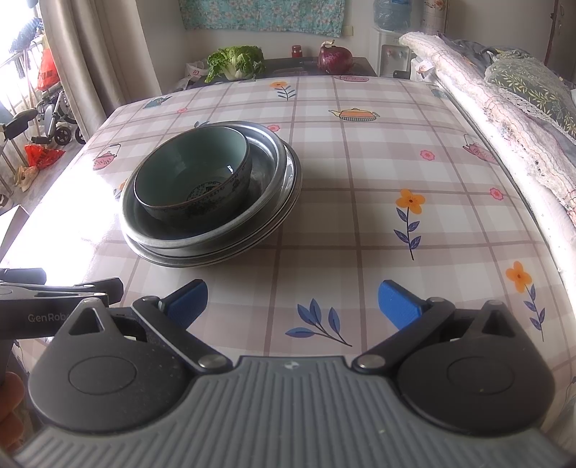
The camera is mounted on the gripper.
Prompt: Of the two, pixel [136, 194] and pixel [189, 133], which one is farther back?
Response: pixel [189, 133]

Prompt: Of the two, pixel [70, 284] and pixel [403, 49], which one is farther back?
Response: pixel [403, 49]

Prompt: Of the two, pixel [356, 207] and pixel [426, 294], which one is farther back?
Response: pixel [356, 207]

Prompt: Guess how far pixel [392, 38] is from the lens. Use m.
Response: approx. 1.484 m

